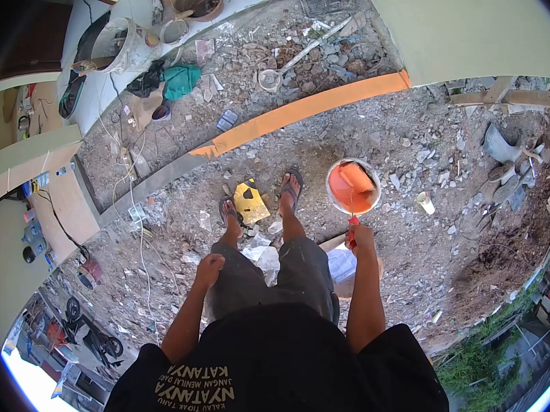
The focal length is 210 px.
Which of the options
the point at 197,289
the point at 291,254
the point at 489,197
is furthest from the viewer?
the point at 489,197

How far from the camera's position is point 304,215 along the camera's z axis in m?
1.258

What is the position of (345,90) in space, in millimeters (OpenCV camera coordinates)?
(375, -641, 991)

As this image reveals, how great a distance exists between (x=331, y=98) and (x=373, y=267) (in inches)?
36.18

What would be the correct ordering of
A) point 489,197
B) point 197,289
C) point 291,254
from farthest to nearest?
1. point 489,197
2. point 291,254
3. point 197,289

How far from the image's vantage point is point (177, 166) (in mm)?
1213

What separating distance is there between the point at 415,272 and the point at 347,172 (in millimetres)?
1013

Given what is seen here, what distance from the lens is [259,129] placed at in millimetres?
1102

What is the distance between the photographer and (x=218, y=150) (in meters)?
1.146

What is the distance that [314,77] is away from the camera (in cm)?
102.1

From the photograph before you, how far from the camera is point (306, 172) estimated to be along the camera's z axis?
1.175 m

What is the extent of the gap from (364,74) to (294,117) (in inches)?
20.35

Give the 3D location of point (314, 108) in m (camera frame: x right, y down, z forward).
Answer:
(0.207, -0.530, 1.046)

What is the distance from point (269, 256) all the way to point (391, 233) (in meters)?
0.807

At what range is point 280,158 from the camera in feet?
3.867

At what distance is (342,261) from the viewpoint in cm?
127.7

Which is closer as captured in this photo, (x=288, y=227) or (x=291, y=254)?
(x=291, y=254)

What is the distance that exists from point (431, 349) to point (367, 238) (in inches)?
142.37

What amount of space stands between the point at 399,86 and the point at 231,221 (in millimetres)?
1254

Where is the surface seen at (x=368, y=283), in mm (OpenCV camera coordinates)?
(225, 190, 457)

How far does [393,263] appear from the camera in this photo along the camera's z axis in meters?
1.278

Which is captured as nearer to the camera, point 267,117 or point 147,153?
point 267,117
